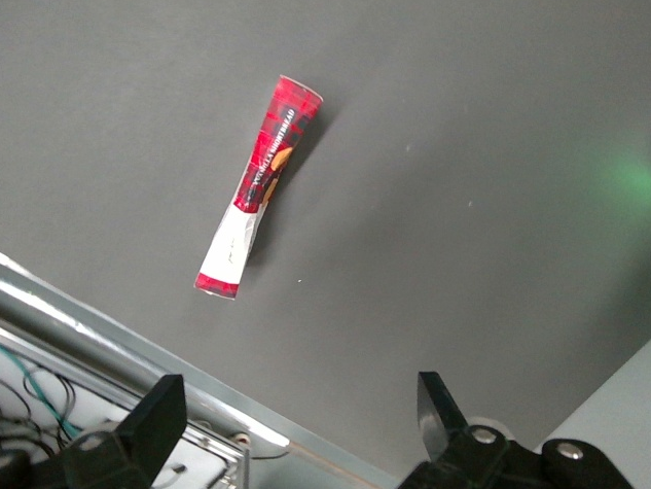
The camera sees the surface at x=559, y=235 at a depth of 554 mm.
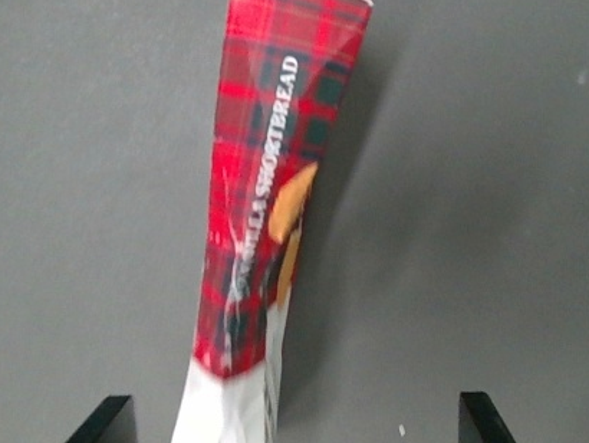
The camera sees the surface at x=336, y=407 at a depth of 306 mm.
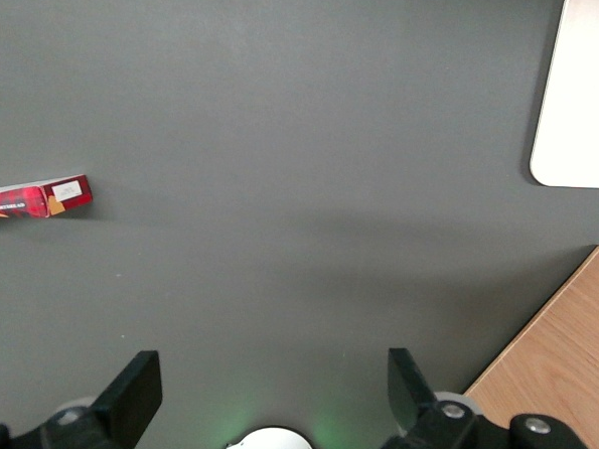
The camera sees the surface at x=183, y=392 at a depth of 685 mm.
